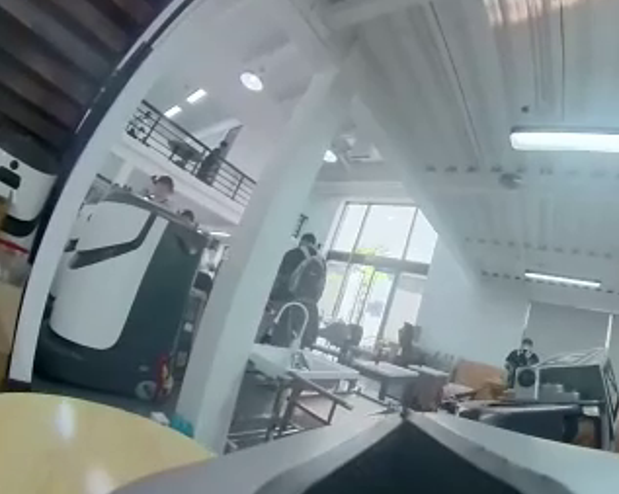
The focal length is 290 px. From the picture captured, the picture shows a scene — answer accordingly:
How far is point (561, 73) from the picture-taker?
1.239 meters

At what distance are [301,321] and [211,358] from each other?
0.747 m

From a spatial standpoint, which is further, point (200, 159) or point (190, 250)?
point (200, 159)

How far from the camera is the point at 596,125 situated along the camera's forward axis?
1.362 m

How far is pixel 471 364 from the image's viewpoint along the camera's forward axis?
442.8cm

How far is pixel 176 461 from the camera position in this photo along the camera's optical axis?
53.5cm

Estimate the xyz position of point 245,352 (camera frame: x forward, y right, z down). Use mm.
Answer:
(1556, -355, 546)

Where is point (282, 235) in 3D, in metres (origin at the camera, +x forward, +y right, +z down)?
(1.678, -0.151, -0.065)

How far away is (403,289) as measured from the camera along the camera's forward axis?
214.30 inches

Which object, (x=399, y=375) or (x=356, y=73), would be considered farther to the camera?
(x=399, y=375)

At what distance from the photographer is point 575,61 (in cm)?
112.0

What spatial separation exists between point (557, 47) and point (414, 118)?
1.280 metres

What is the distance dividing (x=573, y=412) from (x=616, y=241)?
4022mm

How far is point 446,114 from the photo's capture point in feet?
6.901

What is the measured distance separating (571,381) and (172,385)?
202.1 cm

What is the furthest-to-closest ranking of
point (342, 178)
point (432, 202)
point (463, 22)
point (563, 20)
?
point (342, 178) → point (432, 202) → point (463, 22) → point (563, 20)

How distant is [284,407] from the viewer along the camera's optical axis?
56.33 inches
